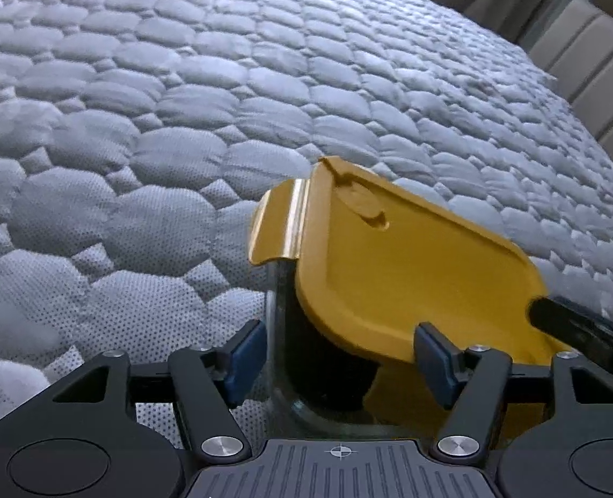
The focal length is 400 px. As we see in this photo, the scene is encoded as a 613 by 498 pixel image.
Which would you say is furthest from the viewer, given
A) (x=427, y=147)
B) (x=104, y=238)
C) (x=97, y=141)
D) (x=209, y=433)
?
(x=427, y=147)

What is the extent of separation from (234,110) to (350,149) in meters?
0.11

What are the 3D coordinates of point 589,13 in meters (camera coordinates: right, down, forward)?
(0.931, -0.784, 0.917)

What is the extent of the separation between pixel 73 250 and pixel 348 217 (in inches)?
6.45

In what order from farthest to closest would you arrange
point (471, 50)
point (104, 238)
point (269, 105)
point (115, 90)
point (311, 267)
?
point (471, 50), point (269, 105), point (115, 90), point (104, 238), point (311, 267)

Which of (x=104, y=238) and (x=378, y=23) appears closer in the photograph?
(x=104, y=238)

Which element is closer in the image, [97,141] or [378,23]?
[97,141]

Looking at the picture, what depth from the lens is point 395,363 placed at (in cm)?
13.8

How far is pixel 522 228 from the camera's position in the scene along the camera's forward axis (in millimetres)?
396

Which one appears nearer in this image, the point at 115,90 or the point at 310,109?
the point at 115,90

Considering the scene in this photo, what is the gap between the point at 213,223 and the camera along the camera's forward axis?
0.26 meters

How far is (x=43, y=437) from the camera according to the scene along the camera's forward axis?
5.7 cm

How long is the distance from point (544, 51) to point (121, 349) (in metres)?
1.50

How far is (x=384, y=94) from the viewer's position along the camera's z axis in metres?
0.47

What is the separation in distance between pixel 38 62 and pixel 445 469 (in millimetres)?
430

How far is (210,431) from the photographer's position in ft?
0.22

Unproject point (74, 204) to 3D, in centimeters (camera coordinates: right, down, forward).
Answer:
(-15.3, -2.8, 23.2)

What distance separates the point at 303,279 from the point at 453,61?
699mm

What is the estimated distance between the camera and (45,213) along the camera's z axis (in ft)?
0.72

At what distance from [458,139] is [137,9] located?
17.51 inches

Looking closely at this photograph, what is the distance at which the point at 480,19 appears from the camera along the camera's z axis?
5.422 feet

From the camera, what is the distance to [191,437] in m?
0.07

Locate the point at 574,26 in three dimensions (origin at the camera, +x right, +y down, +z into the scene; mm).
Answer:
(893, -752, 981)
